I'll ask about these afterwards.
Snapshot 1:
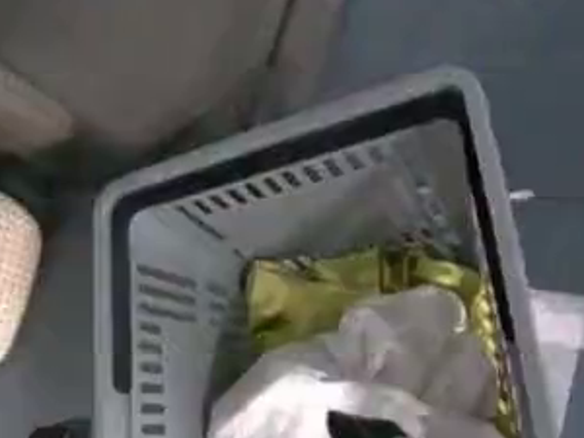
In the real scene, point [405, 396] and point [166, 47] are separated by 13 inches, point to point.
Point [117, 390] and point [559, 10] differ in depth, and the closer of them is point [117, 390].
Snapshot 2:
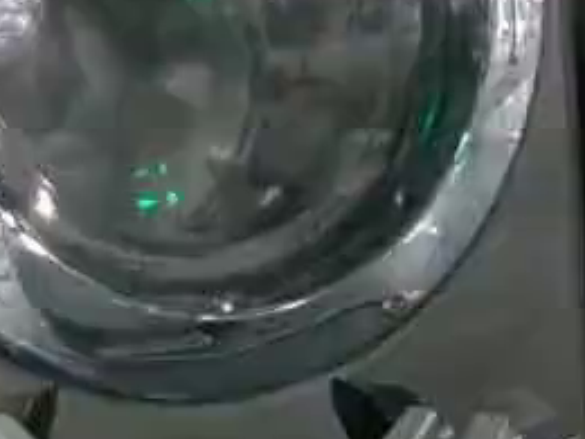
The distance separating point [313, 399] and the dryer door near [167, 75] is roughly 10 inches.
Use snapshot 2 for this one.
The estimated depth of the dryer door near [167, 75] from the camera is 20 inches.
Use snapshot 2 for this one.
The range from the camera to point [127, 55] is 20 inches.
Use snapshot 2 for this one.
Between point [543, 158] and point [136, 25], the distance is 14 inches.
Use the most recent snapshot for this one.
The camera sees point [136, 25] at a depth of 20 inches.
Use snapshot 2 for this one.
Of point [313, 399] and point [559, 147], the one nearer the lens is point [313, 399].
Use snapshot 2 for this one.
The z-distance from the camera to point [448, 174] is 22 inches.
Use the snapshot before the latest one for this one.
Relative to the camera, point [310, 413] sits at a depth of 20 inches.
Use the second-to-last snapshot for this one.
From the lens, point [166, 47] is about 19 inches away.
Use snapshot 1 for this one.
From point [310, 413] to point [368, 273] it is 6 inches.
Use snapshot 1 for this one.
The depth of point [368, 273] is 23 inches.
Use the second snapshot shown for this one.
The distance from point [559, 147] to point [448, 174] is 6 inches.
